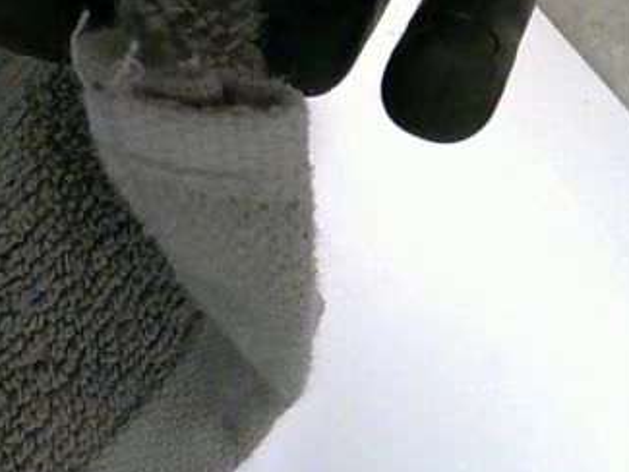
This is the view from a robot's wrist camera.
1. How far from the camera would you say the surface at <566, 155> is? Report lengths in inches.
Its depth is about 16.5 in.
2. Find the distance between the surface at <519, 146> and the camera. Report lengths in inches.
The depth is 15.1 in.
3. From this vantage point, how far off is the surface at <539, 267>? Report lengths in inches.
Around 13.1 in.
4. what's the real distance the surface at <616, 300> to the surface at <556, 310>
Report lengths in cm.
Best guess: 6.0 cm.
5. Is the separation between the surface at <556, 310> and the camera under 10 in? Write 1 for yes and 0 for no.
0
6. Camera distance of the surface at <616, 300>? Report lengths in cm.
It's roughly 37.1 cm from the lens.
